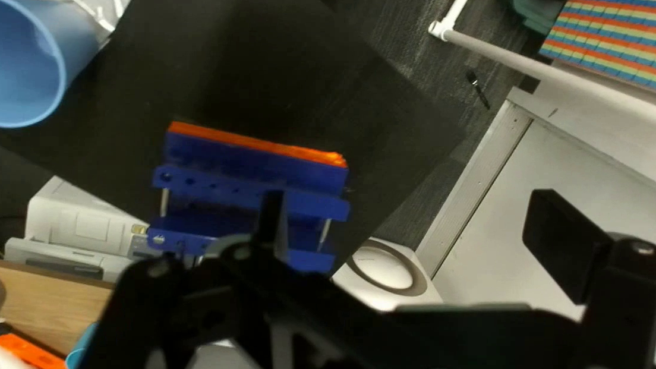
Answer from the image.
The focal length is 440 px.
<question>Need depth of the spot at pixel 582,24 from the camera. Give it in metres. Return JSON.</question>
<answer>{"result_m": 1.23}</answer>
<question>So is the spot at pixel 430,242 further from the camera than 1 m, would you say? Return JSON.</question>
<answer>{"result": true}</answer>
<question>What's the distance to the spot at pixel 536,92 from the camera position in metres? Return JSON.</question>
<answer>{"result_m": 1.54}</answer>
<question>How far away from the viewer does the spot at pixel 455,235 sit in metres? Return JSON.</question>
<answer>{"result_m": 1.84}</answer>
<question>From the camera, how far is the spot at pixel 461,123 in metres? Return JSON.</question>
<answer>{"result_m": 1.73}</answer>
